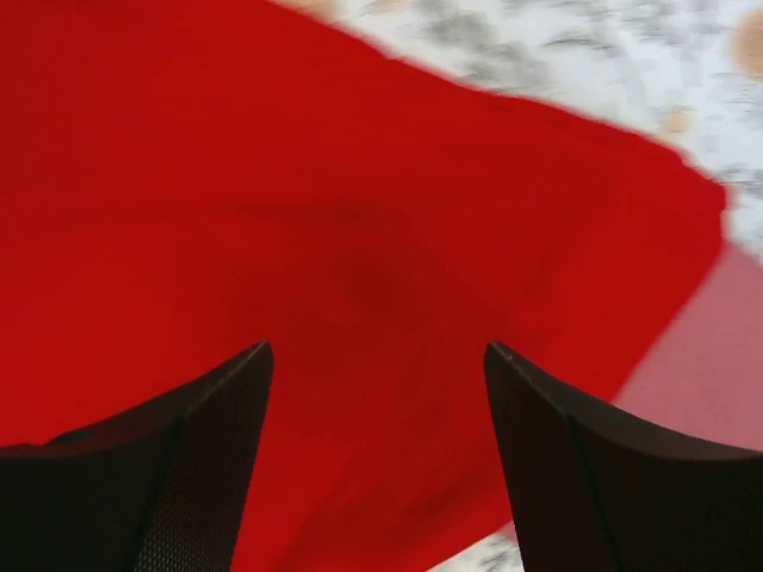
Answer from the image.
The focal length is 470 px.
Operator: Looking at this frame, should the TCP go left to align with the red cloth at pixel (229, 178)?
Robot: Yes
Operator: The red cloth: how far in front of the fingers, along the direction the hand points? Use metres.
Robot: 0.129
